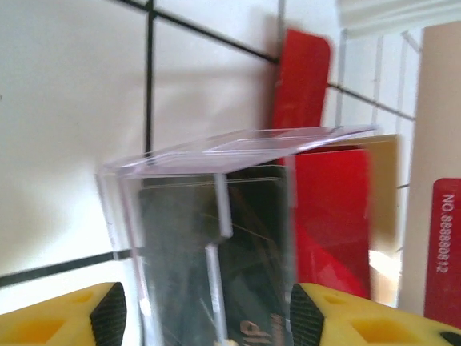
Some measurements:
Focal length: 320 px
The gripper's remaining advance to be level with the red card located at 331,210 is 4.8 cm.
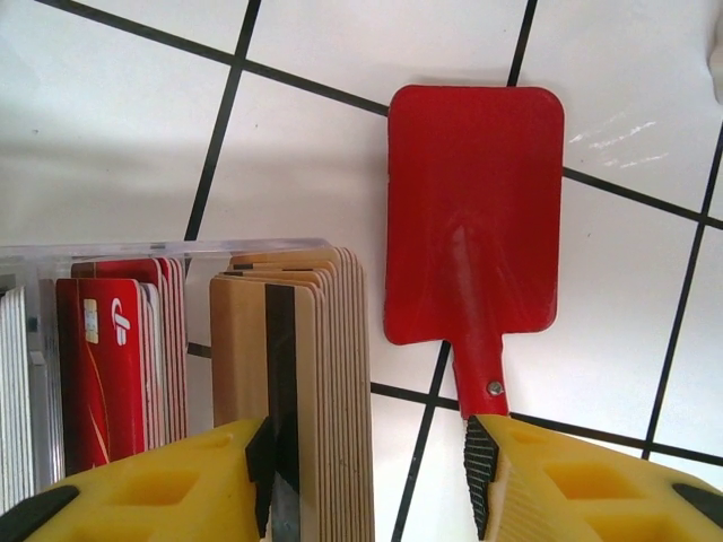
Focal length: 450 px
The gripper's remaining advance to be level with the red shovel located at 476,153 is 9.1 cm.
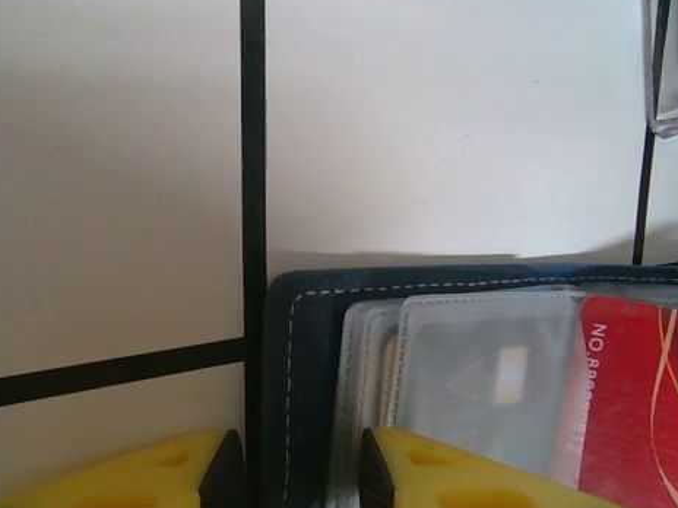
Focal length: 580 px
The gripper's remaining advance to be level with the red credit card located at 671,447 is 1.7 cm.
